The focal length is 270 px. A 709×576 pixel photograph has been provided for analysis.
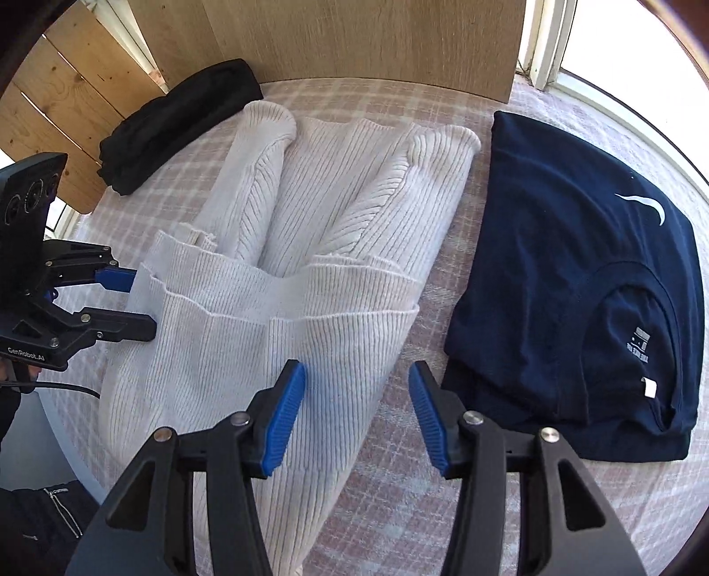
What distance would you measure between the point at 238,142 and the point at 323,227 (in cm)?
13.2

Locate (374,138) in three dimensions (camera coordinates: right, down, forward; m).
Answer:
(0.018, -0.141, 0.211)

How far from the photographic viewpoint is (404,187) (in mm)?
154

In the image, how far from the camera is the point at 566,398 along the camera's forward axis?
11.8 cm

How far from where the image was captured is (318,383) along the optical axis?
117mm

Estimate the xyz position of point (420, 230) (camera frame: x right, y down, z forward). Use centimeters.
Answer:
(3.8, -3.9, 15.1)

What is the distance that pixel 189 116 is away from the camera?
0.254m

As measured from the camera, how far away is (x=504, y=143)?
0.560ft

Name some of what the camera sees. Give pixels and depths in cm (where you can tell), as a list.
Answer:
- folded black garment (177, 119): 24.6 cm
- wooden headboard (364, 40)
- folded navy T-shirt (576, 275): 13.6 cm

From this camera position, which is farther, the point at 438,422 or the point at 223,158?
the point at 223,158

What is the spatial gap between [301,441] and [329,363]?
0.039m

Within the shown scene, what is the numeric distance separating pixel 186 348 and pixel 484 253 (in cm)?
19.2

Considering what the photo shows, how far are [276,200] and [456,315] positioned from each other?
0.531 feet

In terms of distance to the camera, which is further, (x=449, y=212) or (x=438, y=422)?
(x=449, y=212)

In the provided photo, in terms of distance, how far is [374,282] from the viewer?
0.420ft

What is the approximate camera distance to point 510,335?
13.7cm

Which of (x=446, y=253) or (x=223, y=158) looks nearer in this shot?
(x=446, y=253)

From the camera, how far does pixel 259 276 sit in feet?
0.546
